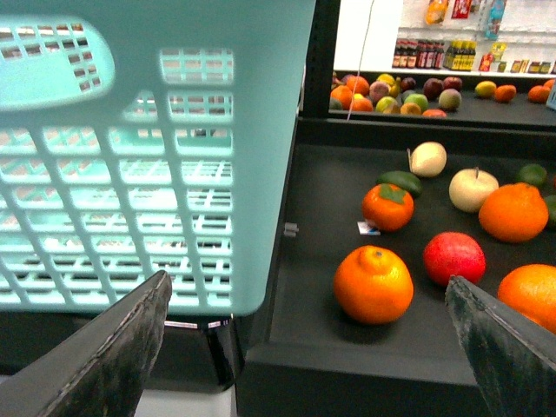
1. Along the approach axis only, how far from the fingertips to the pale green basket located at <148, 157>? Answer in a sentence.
The forward offset of the pale green basket located at <148, 157> from the gripper's fingertips along the gripper's axis is 65 millimetres.
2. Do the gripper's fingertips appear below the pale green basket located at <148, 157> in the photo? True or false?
True.
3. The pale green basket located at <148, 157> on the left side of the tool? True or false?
True
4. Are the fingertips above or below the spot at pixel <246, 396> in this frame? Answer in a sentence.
The fingertips appear above the spot at pixel <246, 396> in the frame.
